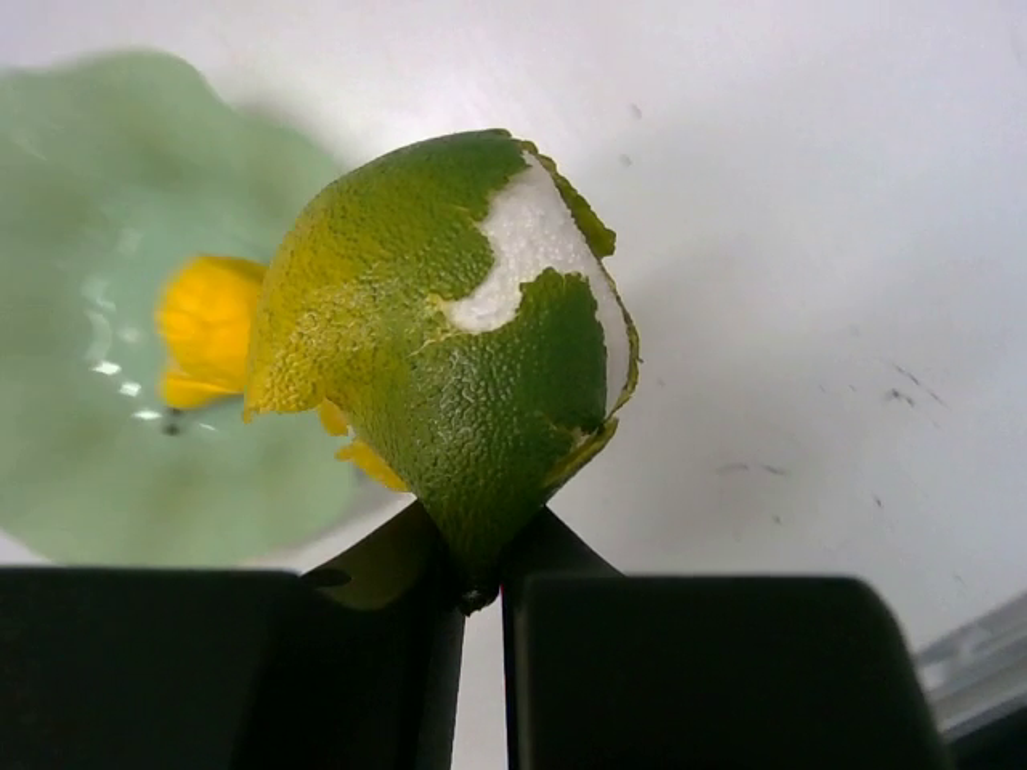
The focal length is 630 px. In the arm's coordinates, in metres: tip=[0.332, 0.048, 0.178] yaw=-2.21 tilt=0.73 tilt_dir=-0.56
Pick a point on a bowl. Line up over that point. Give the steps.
Bowl: at (81, 435)
Spot straight below the gripper: (527, 373)
Gap right in the image ≈ -0.223 m
Gap up in the image ≈ -0.031 m
Image right, in the arm's axes = (cos(yaw), sin(yaw)) = (cos(-2.21), sin(-2.21)) = (-0.597, -0.803)
Image up, in the arm's axes = (-sin(yaw), cos(yaw)) = (0.803, -0.597)
Move = gap right × image right + gap up × image up = -0.223 × (-0.597, -0.803) + (-0.031) × (0.803, -0.597) = (0.108, 0.198) m
Goal = tip + move = (0.332, 0.048) + (0.108, 0.198) = (0.440, 0.246) m
Length of the move = √(0.108² + 0.198²) = 0.226 m
Lined up before moving (within 0.02 m)? 0.226 ≥ 0.02, so no
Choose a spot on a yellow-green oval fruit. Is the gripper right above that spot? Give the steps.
Yellow-green oval fruit: at (442, 344)
Spot straight below the gripper: (527, 373)
Gap right in the image ≈ 0.001 m
Gap up in the image ≈ 0.033 m
Image right, in the arm's axes = (cos(yaw), sin(yaw)) = (cos(-2.21), sin(-2.21)) = (-0.597, -0.803)
Image up, in the arm's axes = (-sin(yaw), cos(yaw)) = (0.803, -0.597)
Move = gap right × image right + gap up × image up = 0.001 × (-0.597, -0.803) + 0.033 × (0.803, -0.597) = (0.026, -0.021) m
Goal = tip + move = (0.332, 0.048) + (0.026, -0.021) = (0.358, 0.027) m
Length of the move = √(0.026² + (-0.021)²) = 0.033 m
Lined up (within 0.02 m)? 0.033 ≥ 0.02, so no
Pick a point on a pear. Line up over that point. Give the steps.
Pear: at (206, 329)
Spot straight below the gripper: (527, 373)
Gap right in the image ≈ -0.135 m
Gap up in the image ≈ 0.024 m
Image right, in the arm's axes = (cos(yaw), sin(yaw)) = (cos(-2.21), sin(-2.21)) = (-0.597, -0.803)
Image up, in the arm's axes = (-sin(yaw), cos(yaw)) = (0.803, -0.597)
Move = gap right × image right + gap up × image up = -0.135 × (-0.597, -0.803) + 0.024 × (0.803, -0.597) = (0.100, 0.094) m
Goal = tip + move = (0.332, 0.048) + (0.100, 0.094) = (0.432, 0.142) m
Length of the move = √(0.100² + 0.094²) = 0.137 m
Lined up before moving (within 0.02 m)? 0.137 ≥ 0.02, so no
